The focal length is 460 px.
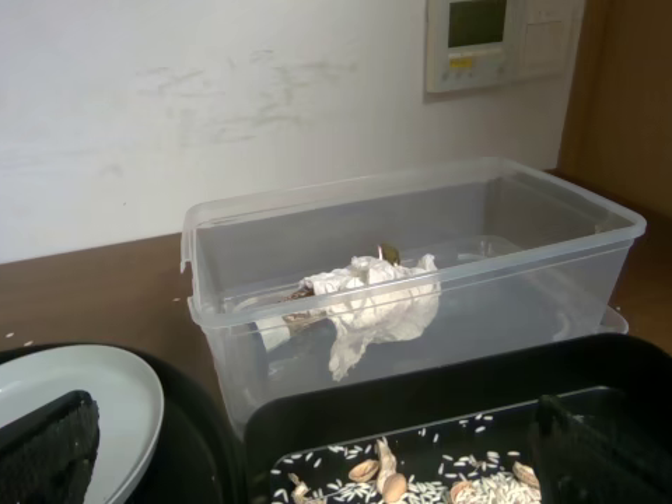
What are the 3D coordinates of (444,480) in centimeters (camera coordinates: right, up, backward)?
(6.4, -13.6, -27.2)

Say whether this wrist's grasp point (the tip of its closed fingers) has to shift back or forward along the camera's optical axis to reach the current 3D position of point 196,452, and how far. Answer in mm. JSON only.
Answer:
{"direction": "forward", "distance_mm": 192}

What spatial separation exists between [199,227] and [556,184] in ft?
1.039

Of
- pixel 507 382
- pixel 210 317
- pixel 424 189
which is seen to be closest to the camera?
pixel 210 317

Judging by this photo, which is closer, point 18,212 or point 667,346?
point 667,346

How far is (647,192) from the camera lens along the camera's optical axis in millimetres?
642

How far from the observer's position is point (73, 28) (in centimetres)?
47.8

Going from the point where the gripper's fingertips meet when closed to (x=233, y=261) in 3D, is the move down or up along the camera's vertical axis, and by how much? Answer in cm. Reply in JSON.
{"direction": "up", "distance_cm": 2.6}

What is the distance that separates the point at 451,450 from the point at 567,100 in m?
0.624

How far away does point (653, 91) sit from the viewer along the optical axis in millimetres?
614

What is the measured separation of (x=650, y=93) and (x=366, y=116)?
376mm

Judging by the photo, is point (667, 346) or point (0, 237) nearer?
point (667, 346)

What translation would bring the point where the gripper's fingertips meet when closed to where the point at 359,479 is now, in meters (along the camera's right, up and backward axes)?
(0.019, -0.102, -0.179)

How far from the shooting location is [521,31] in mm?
639

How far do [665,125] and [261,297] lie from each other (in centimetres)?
56.4

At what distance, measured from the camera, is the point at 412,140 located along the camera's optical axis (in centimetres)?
66.3

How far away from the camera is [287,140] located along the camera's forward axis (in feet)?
1.988

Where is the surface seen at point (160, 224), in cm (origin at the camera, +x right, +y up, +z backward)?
(-23.8, 3.7, -60.3)

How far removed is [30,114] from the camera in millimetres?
499

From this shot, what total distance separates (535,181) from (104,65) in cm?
48.0

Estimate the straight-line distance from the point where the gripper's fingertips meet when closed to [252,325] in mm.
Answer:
173

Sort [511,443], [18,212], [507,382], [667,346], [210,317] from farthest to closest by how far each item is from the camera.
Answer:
[18,212]
[667,346]
[507,382]
[511,443]
[210,317]

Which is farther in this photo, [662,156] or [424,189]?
[662,156]

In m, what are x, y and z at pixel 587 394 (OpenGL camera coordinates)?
(0.177, -0.100, -0.328)

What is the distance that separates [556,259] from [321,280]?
188 millimetres

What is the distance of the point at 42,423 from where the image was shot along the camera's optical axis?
0.244 ft

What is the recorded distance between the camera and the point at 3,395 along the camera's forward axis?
331 mm
